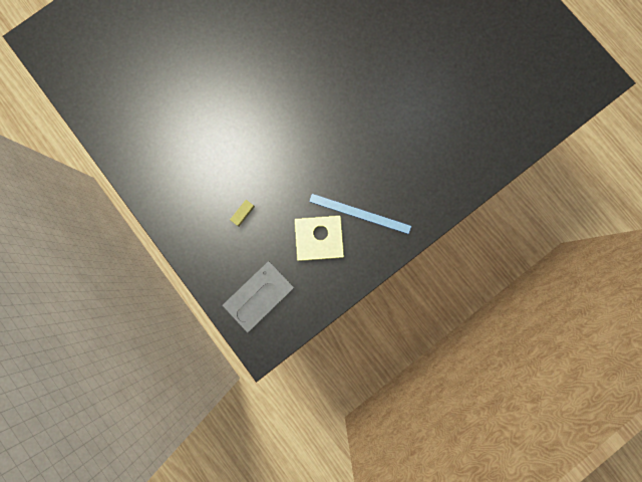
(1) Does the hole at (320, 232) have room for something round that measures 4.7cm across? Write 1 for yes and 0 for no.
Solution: 0
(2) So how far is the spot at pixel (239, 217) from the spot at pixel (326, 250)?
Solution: Approximately 19.2cm.
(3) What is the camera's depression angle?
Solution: Approximately 84 deg.
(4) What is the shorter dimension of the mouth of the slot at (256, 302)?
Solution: Approximately 3.1cm.
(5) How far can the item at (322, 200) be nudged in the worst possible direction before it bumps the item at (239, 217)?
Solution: Approximately 11.5cm.
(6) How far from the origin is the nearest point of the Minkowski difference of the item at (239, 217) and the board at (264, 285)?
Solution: Approximately 9.6cm.
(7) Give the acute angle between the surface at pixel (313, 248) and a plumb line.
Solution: Approximately 90 deg.
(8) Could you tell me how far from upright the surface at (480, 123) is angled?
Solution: Approximately 90 deg.
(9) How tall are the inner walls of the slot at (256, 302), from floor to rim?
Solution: Approximately 0.5cm.
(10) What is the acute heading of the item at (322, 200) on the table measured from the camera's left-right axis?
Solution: Approximately 18 deg.
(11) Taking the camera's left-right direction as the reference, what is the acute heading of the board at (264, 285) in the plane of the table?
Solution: Approximately 44 deg.
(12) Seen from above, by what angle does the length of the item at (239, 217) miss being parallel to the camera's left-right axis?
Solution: Approximately 53 deg.
